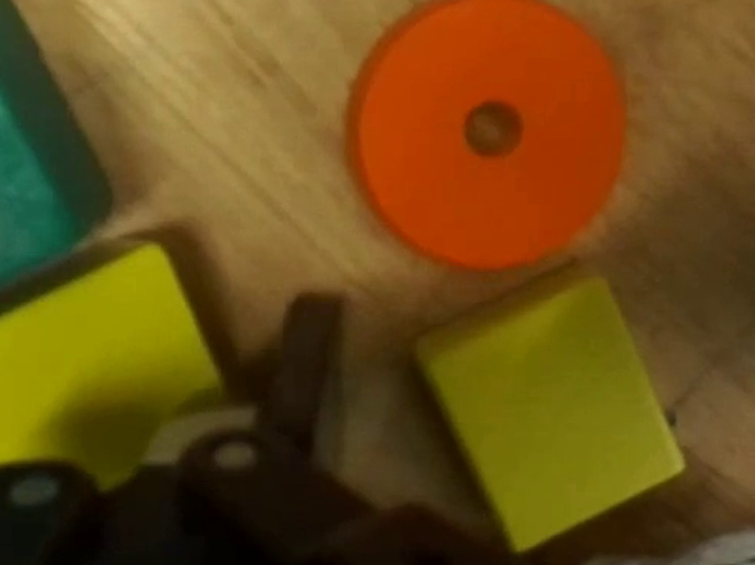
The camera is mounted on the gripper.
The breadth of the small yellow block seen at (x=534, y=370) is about 27 mm.
